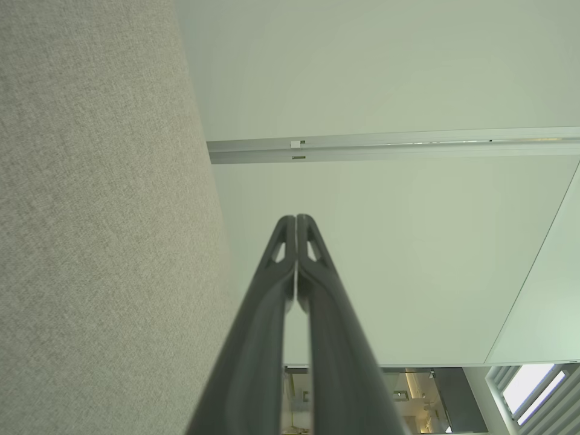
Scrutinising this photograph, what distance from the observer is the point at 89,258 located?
189 millimetres

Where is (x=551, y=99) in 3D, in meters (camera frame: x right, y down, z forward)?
(0.614, -0.275, 0.659)

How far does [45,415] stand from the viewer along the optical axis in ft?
0.52

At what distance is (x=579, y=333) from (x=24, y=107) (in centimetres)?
161.0

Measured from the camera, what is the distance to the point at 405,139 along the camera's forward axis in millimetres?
726

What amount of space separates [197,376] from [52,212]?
27.4 cm

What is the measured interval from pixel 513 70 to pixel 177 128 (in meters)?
0.73

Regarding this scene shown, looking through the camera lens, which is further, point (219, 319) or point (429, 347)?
point (429, 347)

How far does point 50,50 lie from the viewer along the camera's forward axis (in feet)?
0.51

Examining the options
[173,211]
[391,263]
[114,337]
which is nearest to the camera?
[114,337]

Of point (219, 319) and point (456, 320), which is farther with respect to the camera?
point (456, 320)

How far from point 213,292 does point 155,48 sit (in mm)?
308

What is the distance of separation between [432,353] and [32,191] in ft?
4.52

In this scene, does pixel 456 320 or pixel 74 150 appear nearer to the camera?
pixel 74 150

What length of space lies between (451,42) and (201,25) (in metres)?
0.54

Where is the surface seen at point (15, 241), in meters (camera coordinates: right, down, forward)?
(-0.137, 0.012, 0.141)

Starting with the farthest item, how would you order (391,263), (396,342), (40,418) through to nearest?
(396,342) → (391,263) → (40,418)

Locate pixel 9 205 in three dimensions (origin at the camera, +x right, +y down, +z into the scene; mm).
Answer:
(-137, -6, 137)

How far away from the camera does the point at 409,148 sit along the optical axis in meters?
0.73

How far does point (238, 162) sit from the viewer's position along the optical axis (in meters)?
0.78

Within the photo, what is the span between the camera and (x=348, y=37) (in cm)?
60.6

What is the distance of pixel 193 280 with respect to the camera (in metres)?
0.35

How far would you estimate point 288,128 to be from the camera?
2.368ft
